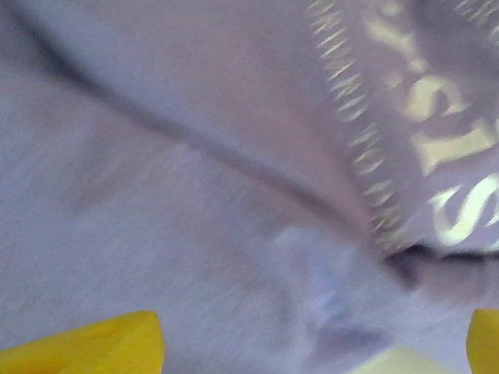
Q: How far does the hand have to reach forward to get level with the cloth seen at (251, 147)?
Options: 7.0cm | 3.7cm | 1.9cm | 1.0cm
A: 7.0cm
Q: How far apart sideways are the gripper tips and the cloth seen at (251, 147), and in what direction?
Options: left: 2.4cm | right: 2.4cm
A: left: 2.4cm
